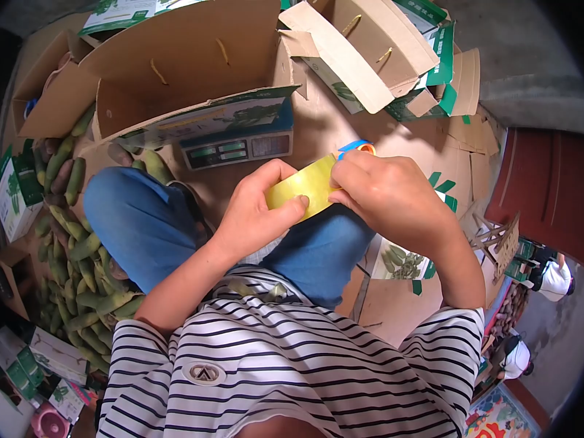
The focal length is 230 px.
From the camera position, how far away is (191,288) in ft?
0.752

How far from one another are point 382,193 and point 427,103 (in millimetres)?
573

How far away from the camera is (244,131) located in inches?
22.84

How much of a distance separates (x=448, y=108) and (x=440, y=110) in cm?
2.9

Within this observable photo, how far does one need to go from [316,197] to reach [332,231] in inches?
4.38

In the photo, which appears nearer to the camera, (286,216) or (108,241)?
(286,216)

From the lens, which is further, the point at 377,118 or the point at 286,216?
the point at 377,118

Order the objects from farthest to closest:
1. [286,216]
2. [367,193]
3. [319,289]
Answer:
[319,289] → [286,216] → [367,193]

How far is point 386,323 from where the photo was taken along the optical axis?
99.9 centimetres

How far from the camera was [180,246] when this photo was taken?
0.370m

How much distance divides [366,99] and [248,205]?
434 millimetres

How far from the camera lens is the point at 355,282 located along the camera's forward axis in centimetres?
89.3

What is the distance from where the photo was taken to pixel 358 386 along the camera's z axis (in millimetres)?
171

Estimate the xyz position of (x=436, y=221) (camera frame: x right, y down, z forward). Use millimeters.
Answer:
(120, 2, 158)

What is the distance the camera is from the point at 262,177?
0.217m

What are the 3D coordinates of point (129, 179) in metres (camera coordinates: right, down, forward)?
(-0.269, -0.068, 0.300)

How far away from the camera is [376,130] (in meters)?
0.746

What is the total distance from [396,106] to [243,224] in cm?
73.6

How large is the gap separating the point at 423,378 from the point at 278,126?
0.634 metres

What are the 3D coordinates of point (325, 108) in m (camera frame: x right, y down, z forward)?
(0.123, -0.380, 0.707)

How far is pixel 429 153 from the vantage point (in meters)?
0.808

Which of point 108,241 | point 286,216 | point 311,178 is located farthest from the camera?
point 108,241

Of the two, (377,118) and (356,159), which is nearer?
(356,159)
